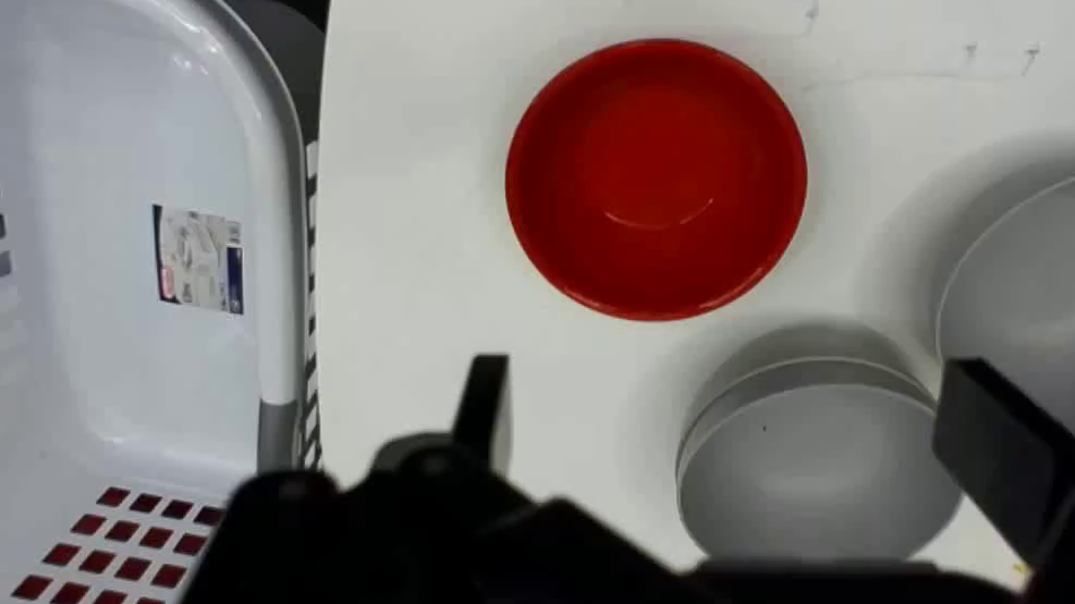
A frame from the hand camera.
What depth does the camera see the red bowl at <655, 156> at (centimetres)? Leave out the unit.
48.2
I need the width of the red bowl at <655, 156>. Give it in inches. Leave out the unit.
6.4
